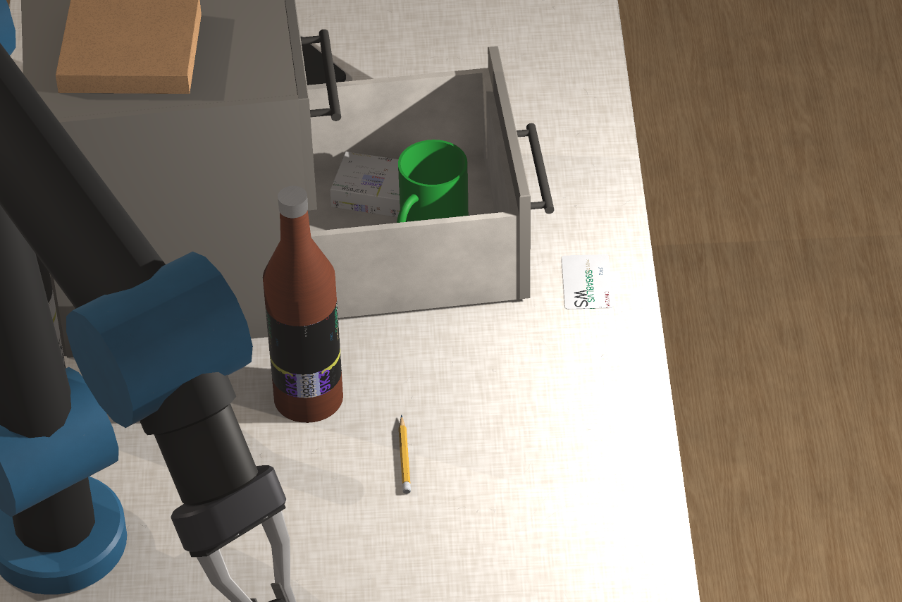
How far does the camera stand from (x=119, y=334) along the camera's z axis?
7.494 feet

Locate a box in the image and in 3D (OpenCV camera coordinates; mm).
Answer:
[367, 185], at (-97, -134, 3216)

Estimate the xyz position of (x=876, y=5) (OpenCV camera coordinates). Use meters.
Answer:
(0.685, -0.476, 4.467)

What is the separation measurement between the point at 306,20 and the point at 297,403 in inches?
26.97

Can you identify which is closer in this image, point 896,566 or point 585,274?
point 585,274

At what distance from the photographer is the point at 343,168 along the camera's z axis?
127.44 inches

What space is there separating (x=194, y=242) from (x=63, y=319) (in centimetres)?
18.0

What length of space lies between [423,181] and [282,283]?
1.182 ft

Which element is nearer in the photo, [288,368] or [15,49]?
[288,368]

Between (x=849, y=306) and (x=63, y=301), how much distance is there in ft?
4.557

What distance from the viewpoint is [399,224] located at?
3.026 metres

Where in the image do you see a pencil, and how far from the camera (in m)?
(404, 457), 2.958 m

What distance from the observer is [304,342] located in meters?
2.918

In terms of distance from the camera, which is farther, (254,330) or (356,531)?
(254,330)

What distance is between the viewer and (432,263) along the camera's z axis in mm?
3068

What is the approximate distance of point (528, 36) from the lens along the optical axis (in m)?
3.460

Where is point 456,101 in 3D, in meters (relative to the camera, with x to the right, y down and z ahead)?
(0.006, -0.233, 3.228)

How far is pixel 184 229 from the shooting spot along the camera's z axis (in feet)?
9.736

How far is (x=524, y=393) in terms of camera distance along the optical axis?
119.34 inches
